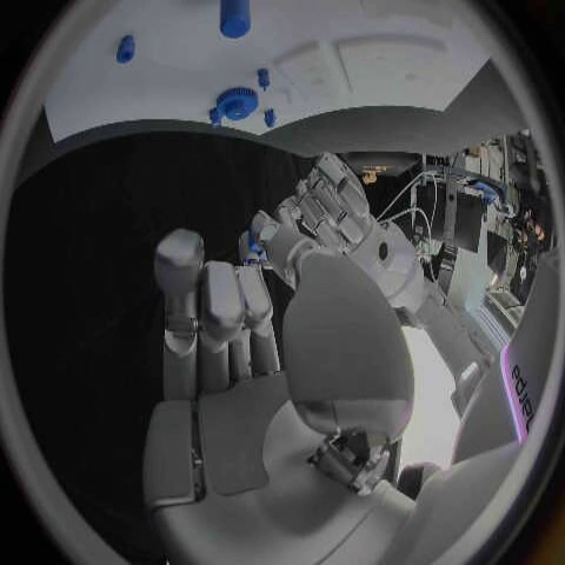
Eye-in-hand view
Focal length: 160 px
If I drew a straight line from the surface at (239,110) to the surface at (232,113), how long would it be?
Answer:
1.2 cm
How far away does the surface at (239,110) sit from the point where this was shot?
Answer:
17.7 cm
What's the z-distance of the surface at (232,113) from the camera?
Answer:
17.9 cm
